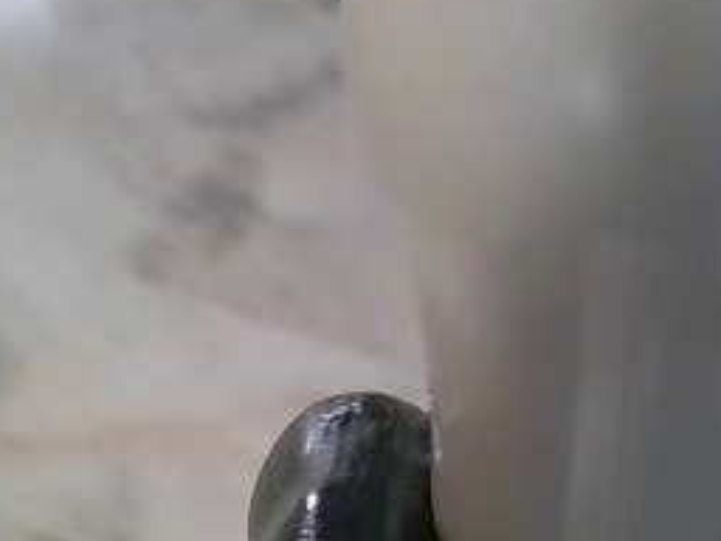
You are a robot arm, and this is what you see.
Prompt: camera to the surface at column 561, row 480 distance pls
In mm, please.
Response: Roughly 64 millimetres from the viewpoint.

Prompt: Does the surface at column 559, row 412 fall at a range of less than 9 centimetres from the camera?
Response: Yes

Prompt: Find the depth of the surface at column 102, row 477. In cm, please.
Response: That's 99.0 centimetres.

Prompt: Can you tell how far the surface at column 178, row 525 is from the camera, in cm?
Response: About 95.5 centimetres.

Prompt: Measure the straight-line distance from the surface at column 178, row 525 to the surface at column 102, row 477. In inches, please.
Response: 3.3 inches

